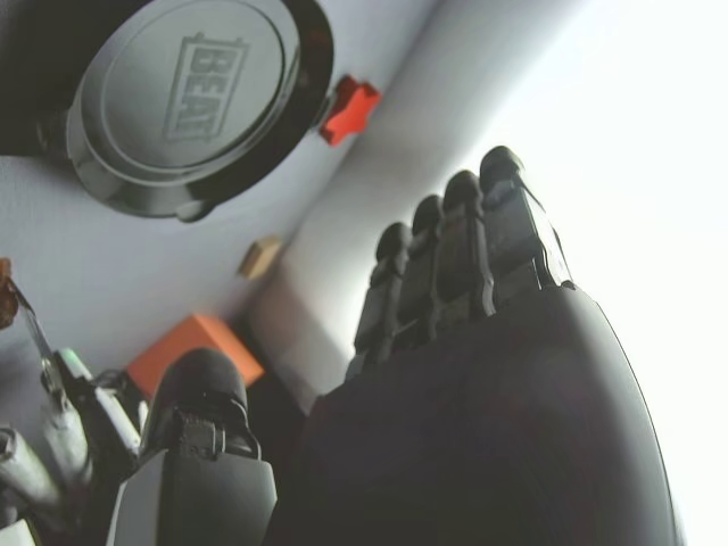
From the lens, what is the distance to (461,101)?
1.227 feet

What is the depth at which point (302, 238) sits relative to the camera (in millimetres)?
514

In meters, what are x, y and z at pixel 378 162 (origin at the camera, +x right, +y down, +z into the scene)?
(-0.013, -0.148, 0.430)

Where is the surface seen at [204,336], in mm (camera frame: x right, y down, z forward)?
(-229, 57, 465)

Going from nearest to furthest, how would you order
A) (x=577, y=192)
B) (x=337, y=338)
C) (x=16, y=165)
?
(x=16, y=165) → (x=577, y=192) → (x=337, y=338)

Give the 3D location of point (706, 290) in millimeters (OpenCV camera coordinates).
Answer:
(320, 0, 373)

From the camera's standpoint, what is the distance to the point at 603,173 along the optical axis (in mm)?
364

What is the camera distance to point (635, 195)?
1.187 ft

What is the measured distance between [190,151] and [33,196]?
0.289 feet

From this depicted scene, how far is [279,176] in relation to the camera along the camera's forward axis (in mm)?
358

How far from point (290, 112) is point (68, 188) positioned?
0.149m

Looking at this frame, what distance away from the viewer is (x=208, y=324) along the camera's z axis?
49.0 centimetres

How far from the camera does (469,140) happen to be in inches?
15.35

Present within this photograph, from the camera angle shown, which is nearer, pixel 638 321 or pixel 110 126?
pixel 110 126

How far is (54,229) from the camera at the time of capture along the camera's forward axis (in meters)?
0.213

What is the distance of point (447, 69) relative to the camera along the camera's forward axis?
1.191 ft

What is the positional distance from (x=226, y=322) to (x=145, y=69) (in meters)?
0.453

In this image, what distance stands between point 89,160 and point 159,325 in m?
0.280

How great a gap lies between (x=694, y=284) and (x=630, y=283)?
0.185 ft

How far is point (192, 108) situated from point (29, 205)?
0.099m

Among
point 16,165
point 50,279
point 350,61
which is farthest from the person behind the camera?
point 350,61

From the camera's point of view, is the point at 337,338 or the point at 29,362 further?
the point at 337,338

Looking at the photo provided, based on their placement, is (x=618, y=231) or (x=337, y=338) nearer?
(x=618, y=231)
